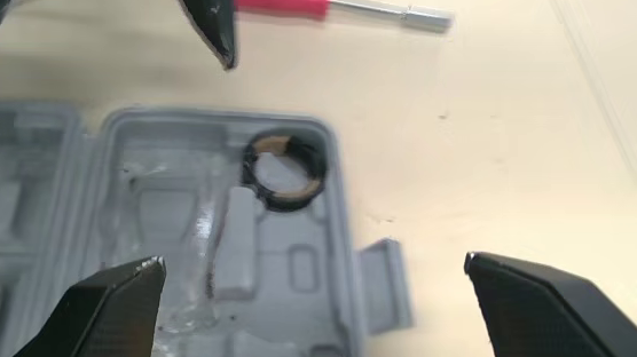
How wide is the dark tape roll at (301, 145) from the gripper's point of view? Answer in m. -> 0.042
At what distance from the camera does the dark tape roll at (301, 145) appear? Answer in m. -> 0.233
